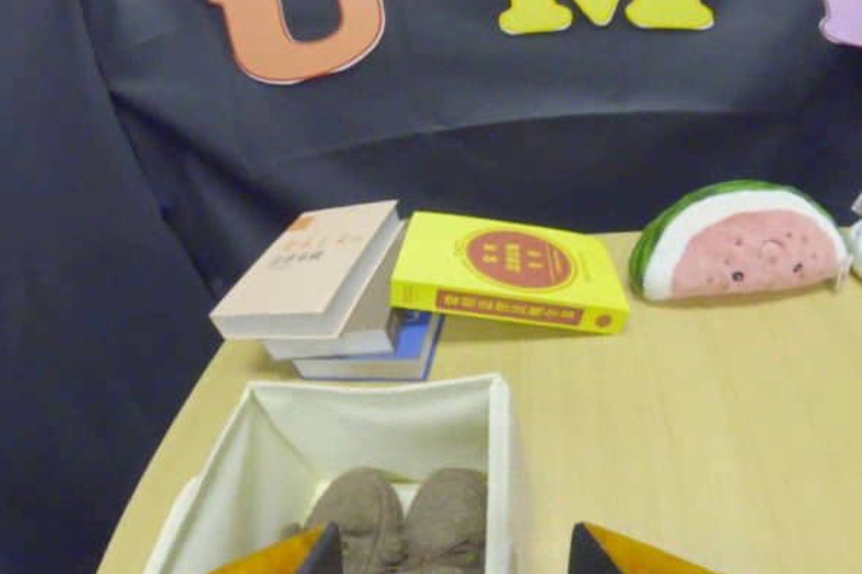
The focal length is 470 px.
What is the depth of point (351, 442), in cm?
33.4
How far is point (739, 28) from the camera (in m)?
0.509
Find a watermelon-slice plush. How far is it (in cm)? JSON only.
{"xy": [737, 240], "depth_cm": 47.3}
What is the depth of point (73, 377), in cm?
66.7
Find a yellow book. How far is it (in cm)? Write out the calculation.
Position in the image: (510, 272)
Edges: (399, 257), (623, 286)
Size in the image = sqrt((623 - 399)**2 + (286 - 257)**2) = 226 px
Physical size ~ 26.8 cm
Distance from the camera = focal length * physical size / size in the image = 470 * 26.8 / 226 = 55.7 cm
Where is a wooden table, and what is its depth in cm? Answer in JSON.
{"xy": [776, 436], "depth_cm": 35.9}
